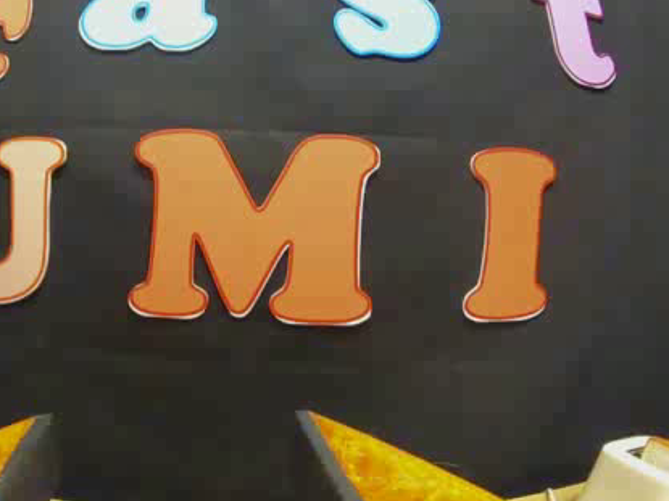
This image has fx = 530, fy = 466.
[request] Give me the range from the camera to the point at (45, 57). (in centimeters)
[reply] Roughly 75 cm from the viewpoint.
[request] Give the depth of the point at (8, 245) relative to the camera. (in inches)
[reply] About 30 in from the camera.
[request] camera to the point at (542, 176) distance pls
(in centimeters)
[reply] Approximately 83 cm.
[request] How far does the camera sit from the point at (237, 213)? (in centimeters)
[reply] It's roughly 77 cm from the lens.
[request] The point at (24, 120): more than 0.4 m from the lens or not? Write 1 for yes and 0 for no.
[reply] 1
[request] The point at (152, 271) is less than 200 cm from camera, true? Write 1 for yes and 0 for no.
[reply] 1
